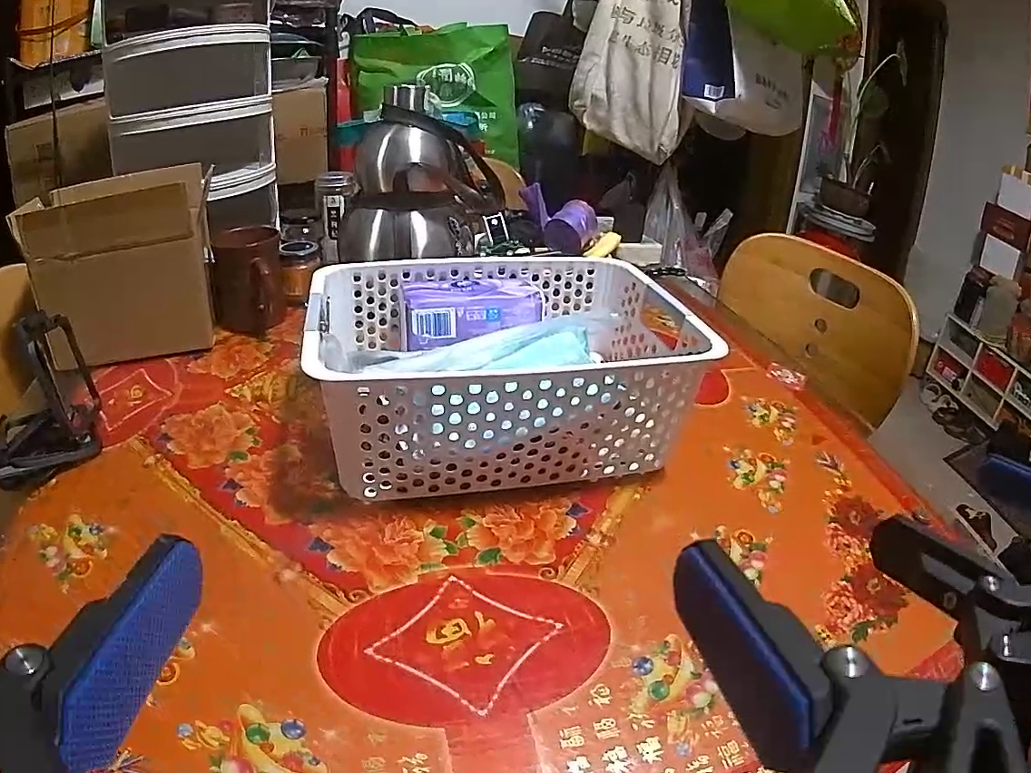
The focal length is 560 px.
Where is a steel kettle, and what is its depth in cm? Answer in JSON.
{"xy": [407, 186], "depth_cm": 59.3}
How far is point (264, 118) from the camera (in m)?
0.676
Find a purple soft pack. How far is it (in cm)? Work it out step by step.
Location: (466, 318)
Edges: (405, 318), (543, 297)
Apparent size = sqrt((543 - 405)^2 + (318 - 297)^2) = 140 px
Real size ≈ 12.0 cm
Distance from the camera = focal length * real size / apparent size = 560 * 12.0 / 140 = 48.0 cm
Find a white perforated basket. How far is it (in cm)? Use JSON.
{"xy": [507, 431], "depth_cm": 36.8}
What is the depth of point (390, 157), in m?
0.589
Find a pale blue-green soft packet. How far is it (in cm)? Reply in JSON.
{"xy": [507, 354], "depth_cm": 42.6}
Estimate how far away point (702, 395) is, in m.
0.550
